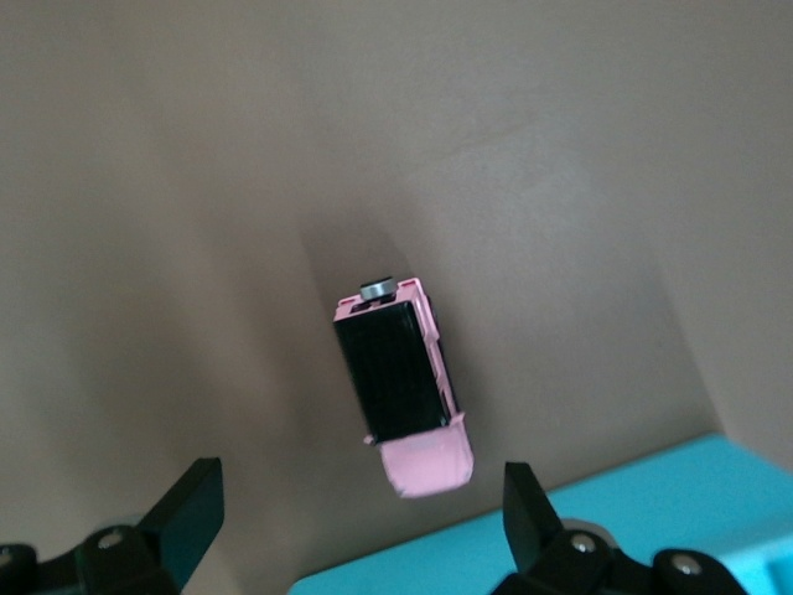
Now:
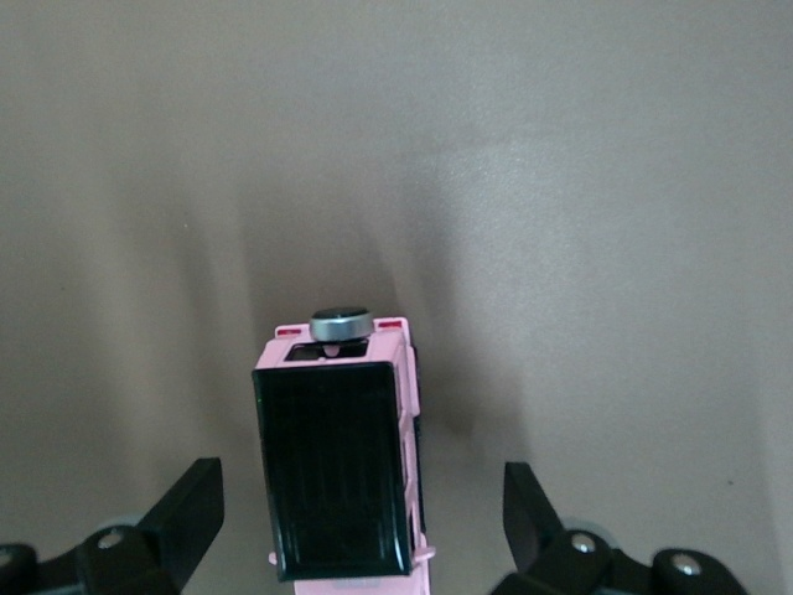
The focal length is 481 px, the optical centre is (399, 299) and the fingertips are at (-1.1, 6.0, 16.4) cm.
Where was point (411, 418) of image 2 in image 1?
[434, 339]
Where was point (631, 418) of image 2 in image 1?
[581, 313]
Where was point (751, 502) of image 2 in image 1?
[677, 352]
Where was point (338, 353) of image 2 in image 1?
[380, 303]
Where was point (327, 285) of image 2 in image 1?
[364, 269]
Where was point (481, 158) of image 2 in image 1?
[445, 166]
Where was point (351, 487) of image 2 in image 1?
[402, 375]
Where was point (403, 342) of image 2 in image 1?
[417, 291]
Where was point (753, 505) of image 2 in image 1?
[678, 355]
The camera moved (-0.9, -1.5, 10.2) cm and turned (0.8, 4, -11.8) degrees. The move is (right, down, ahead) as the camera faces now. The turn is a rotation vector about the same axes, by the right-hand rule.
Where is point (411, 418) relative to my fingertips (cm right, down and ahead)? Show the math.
In image 1: (434, 339)
Lens distortion: small
Corrected for the turn = (434, 339) rotated by (-0.8, -4, 11.8) degrees = (391, 349)
Parallax in y = 349 - 418 = -69 px
Pixels from centre = 349 - 299 = 50 px
Depth = (focal length · move down - pixels from centre · move ahead) / parallax = (481 · (-1.5) - 50 · 10.2) / (-69) = (-721.5 - 510) / (-69) = -1231.5 / (-69) = 17.8 cm
Right of the camera = (x - centre x) · depth / focal length = (411 - 399) · 17.8 / 481 = 0.4 cm
Down from the camera = (y - centre y) · depth / focal length = (418 - 299) · 17.8 / 481 = 4.4 cm
Offset = (right, down, depth) - fingertips = (0.4, 4.4, 17.8) - (-1.1, 6.0, 16.4) = (1.5, -1.6, 1.4) cm
Between the fingers? no
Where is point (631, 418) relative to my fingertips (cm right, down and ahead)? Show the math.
In image 1: (581, 313)
Lens distortion: small
Corrected for the turn = (581, 313) rotated by (-0.8, -4, 11.8) degrees = (537, 352)
Parallax in x = 537 - 631 = -94 px
Pixels from centre = 537 - 399 = 138 px
Depth = (focal length · move right - pixels from centre · move ahead) / parallax = (481 · (-0.9) - 138 · 10.2) / (-94) = (-432.9 - 1407.6) / (-94) = -1840.5 / (-94) = 19.6 cm
Right of the camera = (x - centre x) · depth / focal length = (631 - 399) · 19.6 / 481 = 9.5 cm
Down from the camera = (y - centre y) · depth / focal length = (418 - 299) · 19.6 / 481 = 4.8 cm
Offset = (right, down, depth) - fingertips = (9.5, 4.8, 19.6) - (-1.1, 6.0, 16.4) = (10.6, -1.2, 3.2) cm
Between the fingers? no
